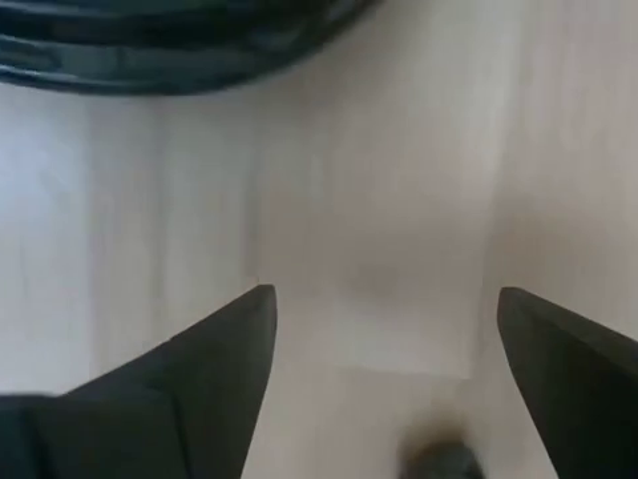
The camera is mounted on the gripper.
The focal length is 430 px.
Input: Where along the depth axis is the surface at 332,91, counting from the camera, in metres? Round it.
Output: 0.11 m
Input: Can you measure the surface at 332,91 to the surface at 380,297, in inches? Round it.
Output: 2 in
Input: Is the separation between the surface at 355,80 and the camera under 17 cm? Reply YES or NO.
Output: YES
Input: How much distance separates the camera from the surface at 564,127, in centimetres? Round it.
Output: 11 cm
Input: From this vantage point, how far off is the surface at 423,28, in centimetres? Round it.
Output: 11 cm
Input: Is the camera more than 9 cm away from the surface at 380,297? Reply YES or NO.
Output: YES
